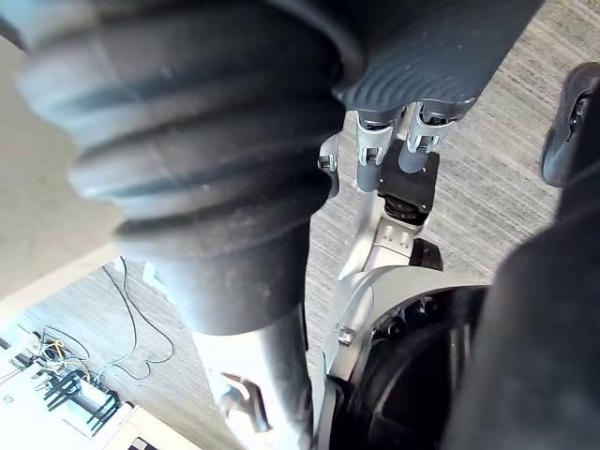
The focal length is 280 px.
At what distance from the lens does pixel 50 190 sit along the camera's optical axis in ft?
1.622

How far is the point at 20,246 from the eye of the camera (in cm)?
42.3

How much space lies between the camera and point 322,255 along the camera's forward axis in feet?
2.488

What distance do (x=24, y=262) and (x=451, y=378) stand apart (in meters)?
0.582

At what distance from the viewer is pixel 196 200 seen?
5.2 centimetres

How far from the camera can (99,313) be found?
129.7 centimetres

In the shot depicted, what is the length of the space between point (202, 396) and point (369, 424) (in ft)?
5.368

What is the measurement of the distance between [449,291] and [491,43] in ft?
0.210

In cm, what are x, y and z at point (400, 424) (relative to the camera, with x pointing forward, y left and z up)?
(7.0, -2.7, -4.6)

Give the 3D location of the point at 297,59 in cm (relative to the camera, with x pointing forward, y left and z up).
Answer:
(5.0, -0.1, 3.1)

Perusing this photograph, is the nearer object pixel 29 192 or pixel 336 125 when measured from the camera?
pixel 336 125

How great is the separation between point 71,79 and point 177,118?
0.016 meters

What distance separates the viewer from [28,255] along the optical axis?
43.5cm

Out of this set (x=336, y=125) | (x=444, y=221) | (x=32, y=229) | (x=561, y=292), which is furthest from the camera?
(x=444, y=221)

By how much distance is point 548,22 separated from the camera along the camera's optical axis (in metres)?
0.418

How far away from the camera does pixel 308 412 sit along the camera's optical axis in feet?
0.293

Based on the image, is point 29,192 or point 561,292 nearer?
point 561,292

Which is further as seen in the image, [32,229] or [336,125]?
[32,229]

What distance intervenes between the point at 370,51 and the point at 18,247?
1.856 ft

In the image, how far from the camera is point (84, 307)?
1.304 metres

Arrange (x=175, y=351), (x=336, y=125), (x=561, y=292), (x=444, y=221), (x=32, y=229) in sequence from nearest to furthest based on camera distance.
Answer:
(x=561, y=292) < (x=336, y=125) < (x=32, y=229) < (x=444, y=221) < (x=175, y=351)

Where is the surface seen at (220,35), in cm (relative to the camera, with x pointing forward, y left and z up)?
(4.2, 1.1, 3.0)

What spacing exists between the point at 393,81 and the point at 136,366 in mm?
1800
